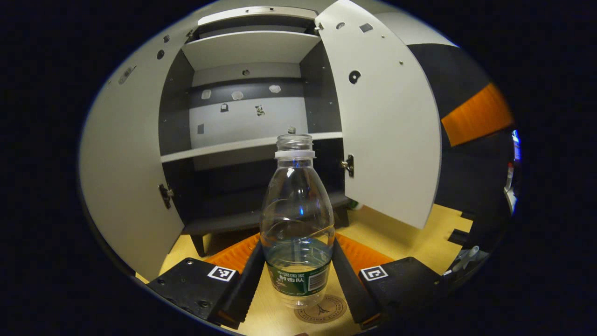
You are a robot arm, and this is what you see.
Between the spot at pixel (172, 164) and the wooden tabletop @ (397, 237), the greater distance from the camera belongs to the wooden tabletop @ (397, 237).
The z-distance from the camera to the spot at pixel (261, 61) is 19.4 in.
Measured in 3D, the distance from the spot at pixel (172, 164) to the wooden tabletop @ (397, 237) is 26.2 in.
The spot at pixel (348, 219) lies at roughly 17.5 in from the camera.
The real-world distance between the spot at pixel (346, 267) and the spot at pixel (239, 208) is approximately 14.6 in.
